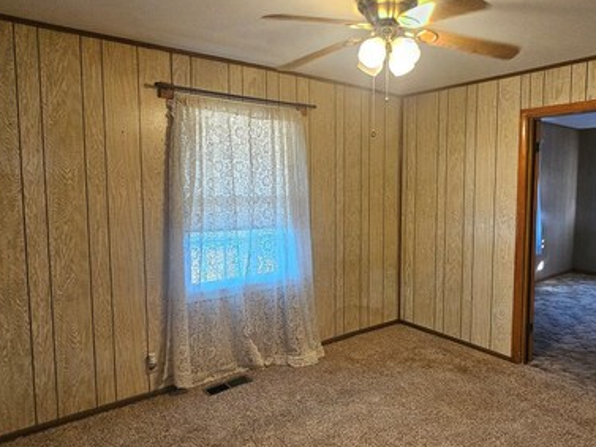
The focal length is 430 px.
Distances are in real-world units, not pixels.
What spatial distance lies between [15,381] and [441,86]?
3.58 metres

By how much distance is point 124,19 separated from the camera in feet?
7.94

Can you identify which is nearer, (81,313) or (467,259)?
(81,313)

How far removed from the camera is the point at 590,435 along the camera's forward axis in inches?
88.4

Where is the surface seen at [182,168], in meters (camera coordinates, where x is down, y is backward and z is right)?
(-0.37, -2.95, -0.73)

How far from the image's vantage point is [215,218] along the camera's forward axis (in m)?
3.10

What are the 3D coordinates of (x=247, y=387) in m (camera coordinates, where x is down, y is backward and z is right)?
(1.12, -3.06, -0.32)

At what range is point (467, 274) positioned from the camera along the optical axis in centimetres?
358

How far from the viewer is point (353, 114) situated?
375 centimetres

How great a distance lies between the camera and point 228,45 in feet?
9.10

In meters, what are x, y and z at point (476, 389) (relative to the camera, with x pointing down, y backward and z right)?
(1.14, -2.84, 1.24)

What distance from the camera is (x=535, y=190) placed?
122 inches

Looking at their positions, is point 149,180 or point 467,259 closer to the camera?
point 149,180

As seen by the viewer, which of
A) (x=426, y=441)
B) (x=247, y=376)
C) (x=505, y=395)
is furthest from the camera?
(x=247, y=376)

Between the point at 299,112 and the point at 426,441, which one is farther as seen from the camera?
the point at 299,112

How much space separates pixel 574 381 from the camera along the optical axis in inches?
113

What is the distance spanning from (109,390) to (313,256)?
1.68 metres

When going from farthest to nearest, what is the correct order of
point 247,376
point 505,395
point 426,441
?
point 247,376 → point 505,395 → point 426,441

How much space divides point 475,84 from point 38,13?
297 cm

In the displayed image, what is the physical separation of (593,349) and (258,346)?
9.29ft

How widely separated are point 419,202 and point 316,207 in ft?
3.44

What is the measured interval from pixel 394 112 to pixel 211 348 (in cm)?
262

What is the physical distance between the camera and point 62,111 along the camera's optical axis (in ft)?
8.63
